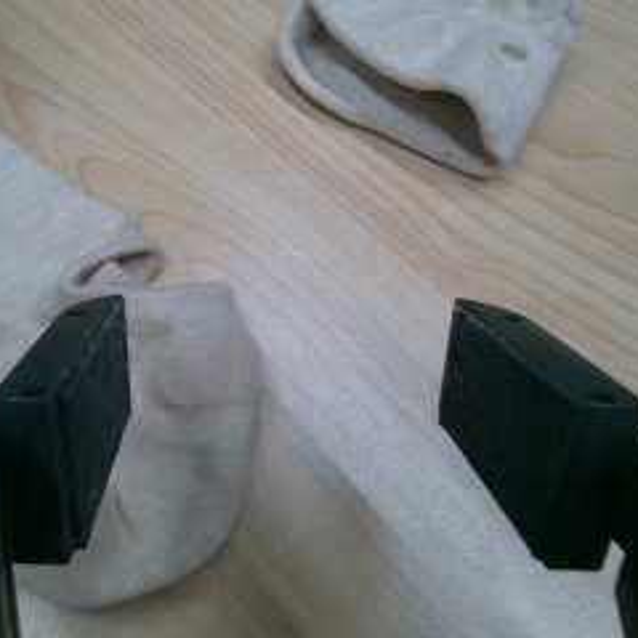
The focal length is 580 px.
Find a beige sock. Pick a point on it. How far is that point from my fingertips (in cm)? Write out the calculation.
Where the fingertips would meet: at (284, 352), depth ≈ 11.2 cm
Beige sock: at (431, 70), depth ≈ 16.9 cm
Forward = object depth − fingertip depth = 16.9 − 11.2 = 5.7 cm
Right of the fingertips ≈ 4.8 cm
Down from the fingertips ≈ -8.0 cm
Straight-line distance = √(forward² + right² + down²) = √(5.7² + 4.8² + (-8.0)²) = 10.9 cm
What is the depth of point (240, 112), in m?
0.19
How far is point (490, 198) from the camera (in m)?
0.17
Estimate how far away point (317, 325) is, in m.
0.15
